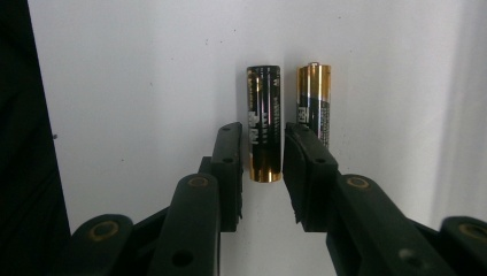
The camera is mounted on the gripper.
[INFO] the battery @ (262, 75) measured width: 1.1 cm
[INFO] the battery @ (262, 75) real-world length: 4.2 cm
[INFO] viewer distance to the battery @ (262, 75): 8.6 cm
